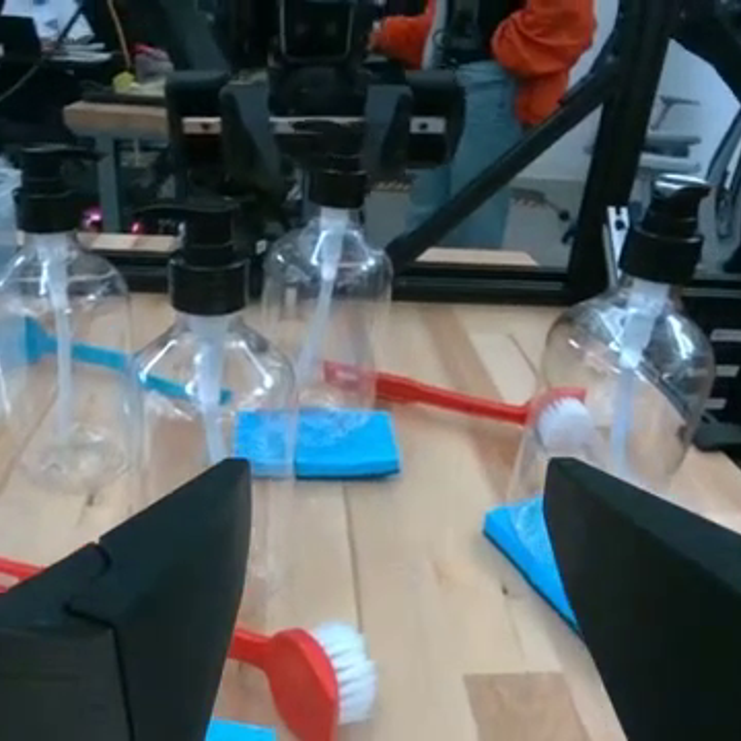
Question: Report the distance the black bottle cap located at [663, 243] lies ahead of the fingertips along the gripper's heading. I need it in mm.
Answer: 169 millimetres.

Question: For alignment with the black bottle cap located at [663, 243], would you move the gripper left or right?
Answer: Right.

